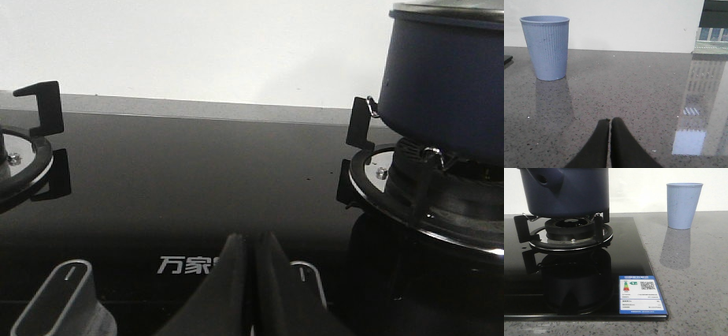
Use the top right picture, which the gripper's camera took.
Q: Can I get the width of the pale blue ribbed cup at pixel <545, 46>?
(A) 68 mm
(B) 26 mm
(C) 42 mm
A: A
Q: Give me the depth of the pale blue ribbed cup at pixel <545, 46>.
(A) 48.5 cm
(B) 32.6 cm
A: B
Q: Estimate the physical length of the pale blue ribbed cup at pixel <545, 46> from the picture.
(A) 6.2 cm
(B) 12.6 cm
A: B
